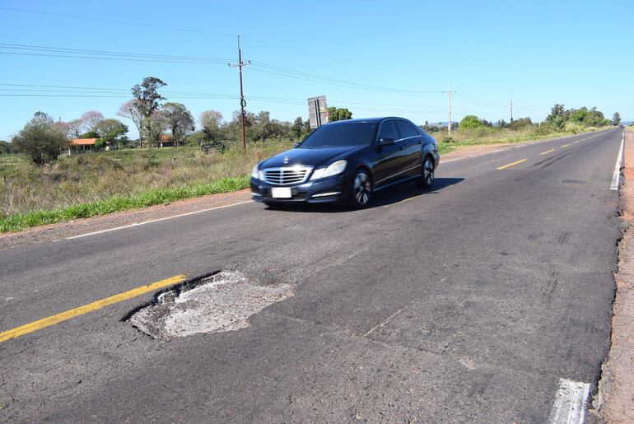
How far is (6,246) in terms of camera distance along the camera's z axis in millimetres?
6988

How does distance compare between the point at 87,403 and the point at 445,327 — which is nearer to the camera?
the point at 87,403

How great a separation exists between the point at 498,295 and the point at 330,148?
207 inches

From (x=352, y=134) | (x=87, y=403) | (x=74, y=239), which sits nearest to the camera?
(x=87, y=403)

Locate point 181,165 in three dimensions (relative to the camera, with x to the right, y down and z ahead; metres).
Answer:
(-6.66, -2.27, 23.81)

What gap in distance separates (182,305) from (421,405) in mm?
2317

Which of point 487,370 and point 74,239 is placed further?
point 74,239

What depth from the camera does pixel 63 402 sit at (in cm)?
274

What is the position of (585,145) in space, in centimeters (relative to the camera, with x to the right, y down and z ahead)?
(1832, -456, 3312)

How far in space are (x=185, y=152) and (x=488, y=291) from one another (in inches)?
2016

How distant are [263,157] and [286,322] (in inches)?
688

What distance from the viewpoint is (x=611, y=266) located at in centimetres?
509

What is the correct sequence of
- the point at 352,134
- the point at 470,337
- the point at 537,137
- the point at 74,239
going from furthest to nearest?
the point at 537,137 → the point at 352,134 → the point at 74,239 → the point at 470,337

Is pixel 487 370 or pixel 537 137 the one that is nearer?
pixel 487 370

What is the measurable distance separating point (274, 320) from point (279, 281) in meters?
0.92

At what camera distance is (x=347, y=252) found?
18.6 ft

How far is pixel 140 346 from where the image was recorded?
339 centimetres

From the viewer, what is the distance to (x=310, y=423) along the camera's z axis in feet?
8.13

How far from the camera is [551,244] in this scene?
5957mm

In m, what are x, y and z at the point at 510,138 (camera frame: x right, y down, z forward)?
(20.29, -7.70, 50.94)

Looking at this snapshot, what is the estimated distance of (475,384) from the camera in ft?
9.24

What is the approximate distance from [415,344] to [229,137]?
6919cm

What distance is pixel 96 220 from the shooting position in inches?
362
